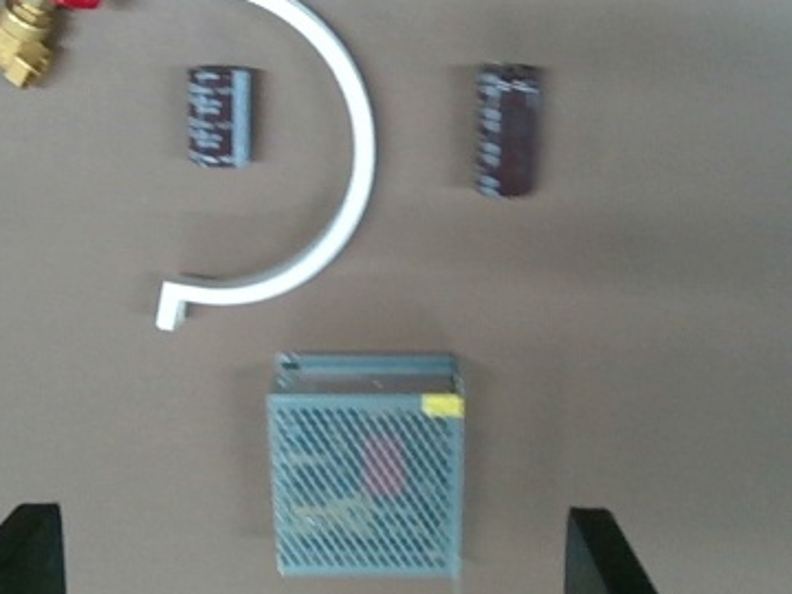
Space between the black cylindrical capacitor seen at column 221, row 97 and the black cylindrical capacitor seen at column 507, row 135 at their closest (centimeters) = 10.7 centimetres
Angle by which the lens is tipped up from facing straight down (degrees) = 21 degrees
